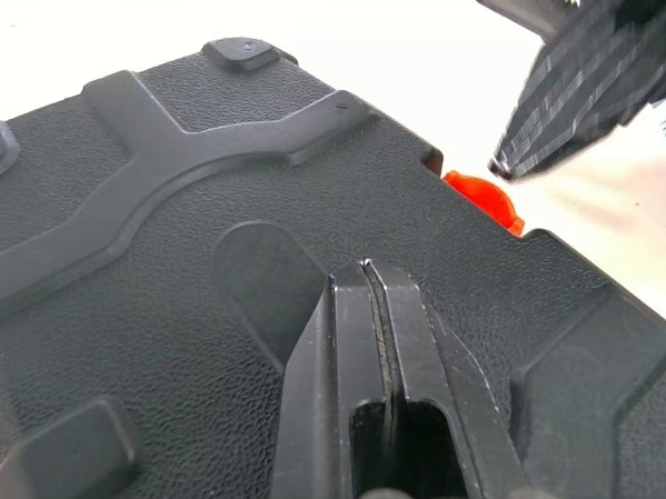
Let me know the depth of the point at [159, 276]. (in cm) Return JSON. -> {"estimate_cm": 10.5}
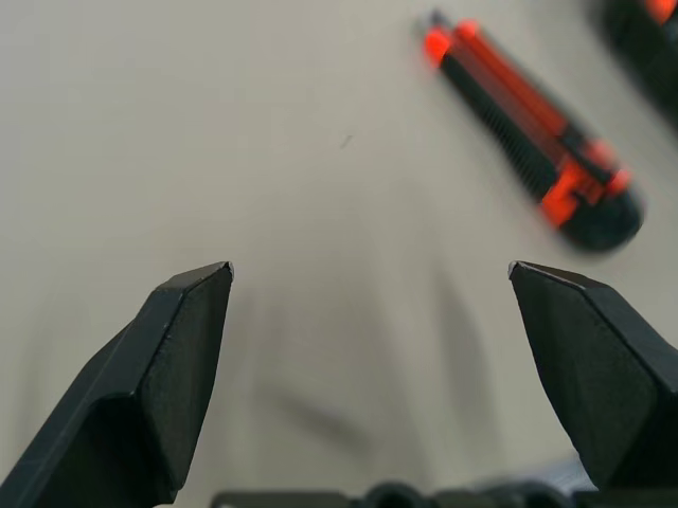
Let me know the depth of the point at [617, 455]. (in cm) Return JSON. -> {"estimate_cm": 6.6}
